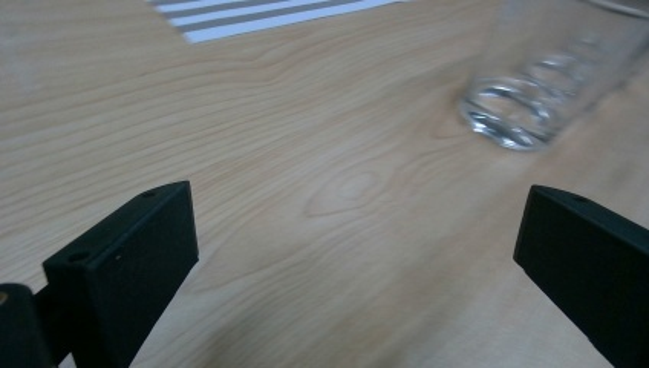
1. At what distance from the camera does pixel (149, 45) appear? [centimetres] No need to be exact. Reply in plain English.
It's about 22cm away.
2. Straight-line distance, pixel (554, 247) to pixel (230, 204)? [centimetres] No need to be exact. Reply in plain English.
Looks like 12cm.
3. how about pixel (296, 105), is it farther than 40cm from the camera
No.
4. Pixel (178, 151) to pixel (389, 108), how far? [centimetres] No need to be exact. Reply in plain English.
Around 13cm, point to point.
